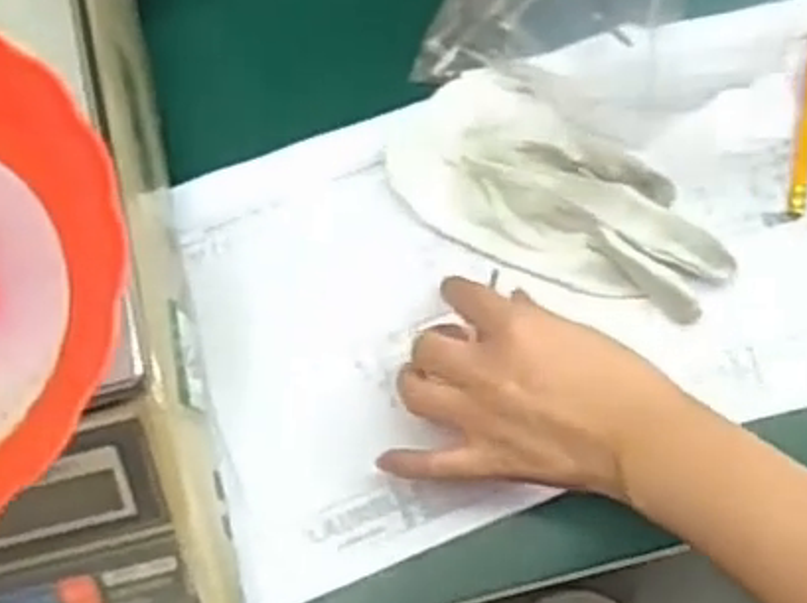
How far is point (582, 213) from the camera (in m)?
0.560
